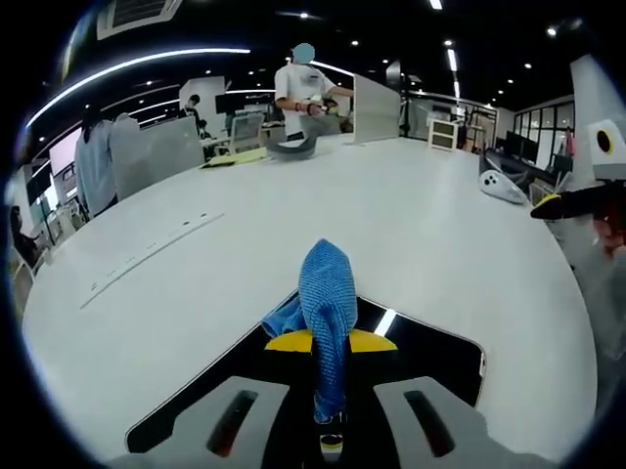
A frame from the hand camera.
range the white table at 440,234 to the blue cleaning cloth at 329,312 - 0.21 m
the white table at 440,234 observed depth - 0.24 m
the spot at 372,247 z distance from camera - 0.22 m
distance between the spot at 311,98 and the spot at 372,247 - 1.46 m
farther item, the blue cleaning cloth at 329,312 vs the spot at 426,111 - The spot at 426,111
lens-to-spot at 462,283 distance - 0.17 m
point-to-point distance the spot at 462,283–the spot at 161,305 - 0.30 m
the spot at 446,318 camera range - 0.14 m
